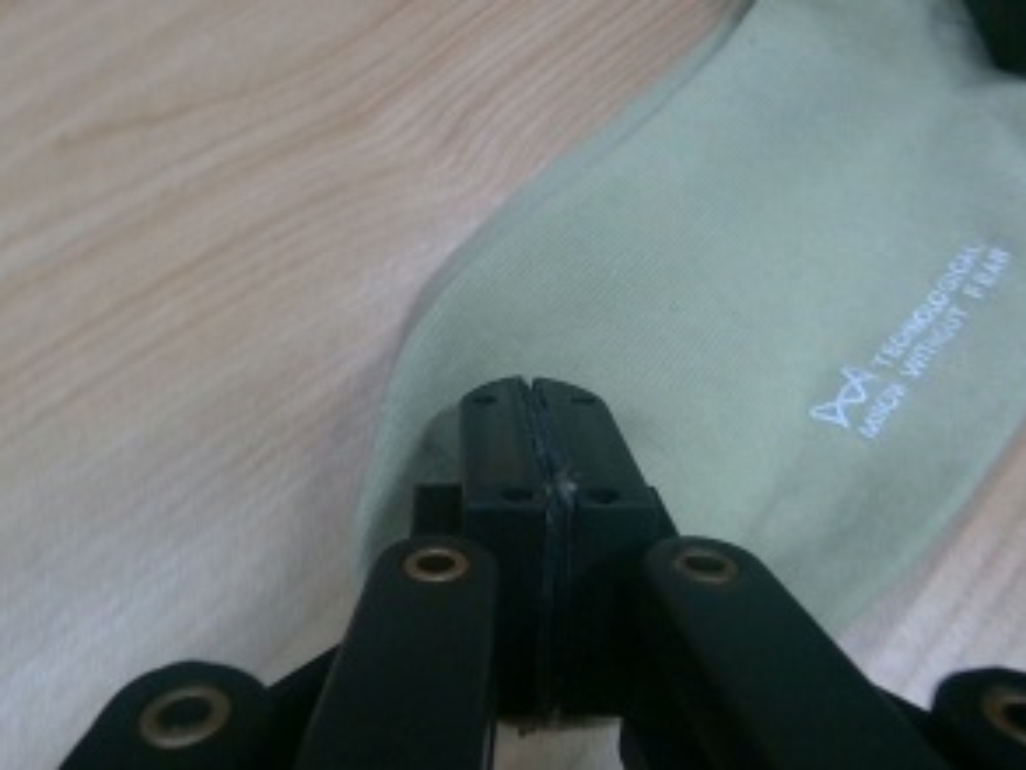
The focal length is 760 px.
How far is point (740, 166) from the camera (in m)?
0.14
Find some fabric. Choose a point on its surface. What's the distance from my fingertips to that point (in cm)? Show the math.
Where the fingertips would meet: at (520, 471), depth ≈ 11.4 cm
Fabric: at (803, 264), depth ≈ 11.9 cm
Forward = object depth - fingertip depth = 11.9 - 11.4 = 0.5 cm
Right of the fingertips ≈ 4.5 cm
Down from the fingertips ≈ -3.2 cm
Distance = √(forward² + right² + down²) = √(0.5² + 4.5² + (-3.2)²) = 5.5 cm
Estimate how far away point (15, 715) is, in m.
0.10
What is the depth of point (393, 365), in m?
0.12
